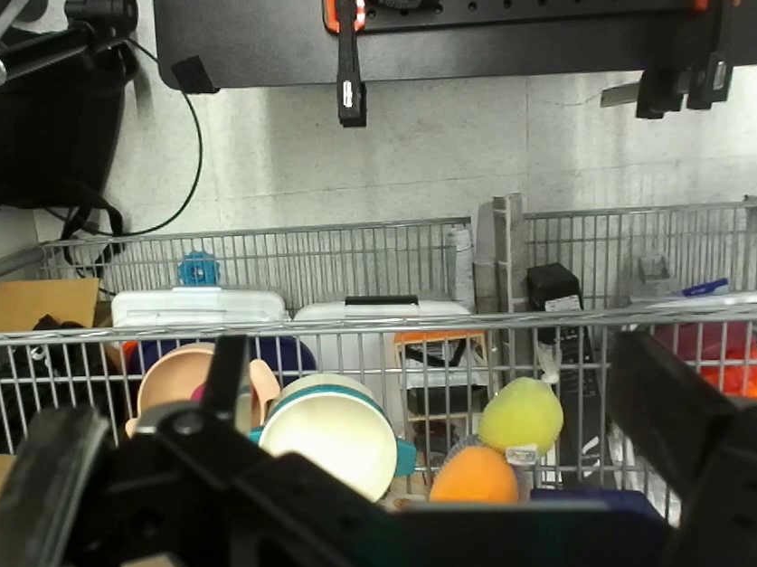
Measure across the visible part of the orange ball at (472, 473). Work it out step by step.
Actual size ~ 6.2 cm
Edge pixels: (438, 473), (514, 475)
Size in pixels = sqrt((514 - 438)**2 + (475 - 473)**2) = 76 px
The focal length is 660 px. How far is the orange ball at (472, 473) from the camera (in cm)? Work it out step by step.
Depth = focal length * actual size / size in pixels = 660 * 6.2 / 76 = 53.8 cm
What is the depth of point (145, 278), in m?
1.380
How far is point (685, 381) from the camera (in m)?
0.132
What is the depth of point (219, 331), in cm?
64.9
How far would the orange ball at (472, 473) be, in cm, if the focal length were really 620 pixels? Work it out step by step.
Depth = focal length * actual size / size in pixels = 620 * 6.2 / 76 = 50.6 cm
